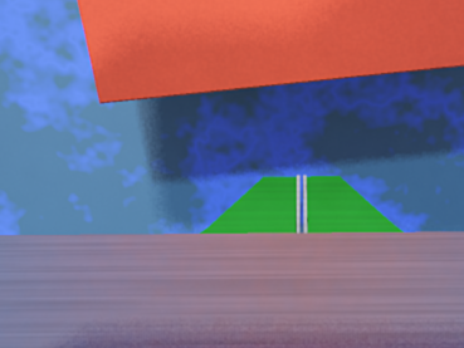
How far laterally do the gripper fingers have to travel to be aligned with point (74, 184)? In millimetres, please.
Left by 57 mm.
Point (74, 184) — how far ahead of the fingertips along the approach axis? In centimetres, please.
1.6 cm.
